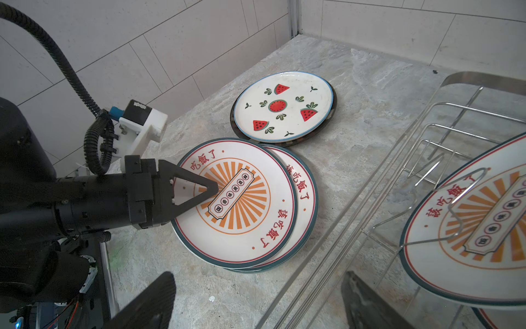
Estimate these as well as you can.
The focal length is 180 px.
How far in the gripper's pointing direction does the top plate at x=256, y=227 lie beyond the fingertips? About 5.4 in
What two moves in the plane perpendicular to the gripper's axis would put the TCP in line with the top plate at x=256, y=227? 0.3 in right / 3.4 in down
